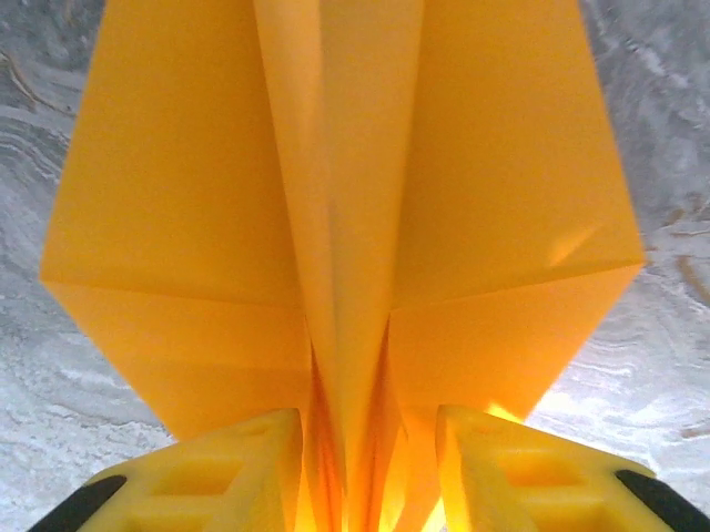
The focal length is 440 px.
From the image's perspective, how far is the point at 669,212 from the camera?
0.106 meters

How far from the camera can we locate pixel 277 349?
94mm

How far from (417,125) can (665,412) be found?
0.337 feet

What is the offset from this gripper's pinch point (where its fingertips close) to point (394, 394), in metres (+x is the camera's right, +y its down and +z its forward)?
(0.006, -0.007, 0.002)

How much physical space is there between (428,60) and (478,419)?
2.92 inches

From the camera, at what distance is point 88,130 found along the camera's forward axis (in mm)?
93

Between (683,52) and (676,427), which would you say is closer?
(683,52)

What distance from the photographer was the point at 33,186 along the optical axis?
3.99 inches

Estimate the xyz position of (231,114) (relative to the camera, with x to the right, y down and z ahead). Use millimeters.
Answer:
(-28, -33, 94)

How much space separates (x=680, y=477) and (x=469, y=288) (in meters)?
0.090

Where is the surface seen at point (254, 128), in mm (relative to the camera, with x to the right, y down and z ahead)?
(-23, -30, 94)

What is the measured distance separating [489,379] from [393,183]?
0.049 metres

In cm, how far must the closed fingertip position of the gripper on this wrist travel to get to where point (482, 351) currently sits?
3.0

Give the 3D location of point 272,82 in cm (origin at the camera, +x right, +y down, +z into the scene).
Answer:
(-1.8, -3.7, 8.7)

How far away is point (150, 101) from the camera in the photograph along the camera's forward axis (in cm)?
9.3

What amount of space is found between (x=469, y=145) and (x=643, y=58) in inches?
1.84

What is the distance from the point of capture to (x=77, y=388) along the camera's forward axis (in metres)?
0.112

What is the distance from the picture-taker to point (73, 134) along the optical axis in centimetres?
9.4

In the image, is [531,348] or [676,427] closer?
[531,348]

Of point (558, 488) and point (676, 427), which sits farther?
point (676, 427)

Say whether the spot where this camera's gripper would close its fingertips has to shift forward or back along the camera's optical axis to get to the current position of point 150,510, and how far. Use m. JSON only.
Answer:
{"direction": "back", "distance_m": 0.035}

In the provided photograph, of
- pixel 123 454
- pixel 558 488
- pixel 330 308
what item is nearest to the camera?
pixel 558 488

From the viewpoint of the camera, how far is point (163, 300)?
0.093m

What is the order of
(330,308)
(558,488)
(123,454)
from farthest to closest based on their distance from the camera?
(123,454), (330,308), (558,488)

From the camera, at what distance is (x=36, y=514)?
12.0 centimetres

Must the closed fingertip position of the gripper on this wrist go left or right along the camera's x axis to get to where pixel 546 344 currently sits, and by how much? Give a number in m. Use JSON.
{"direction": "right", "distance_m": 0.040}

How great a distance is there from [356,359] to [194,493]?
37 mm
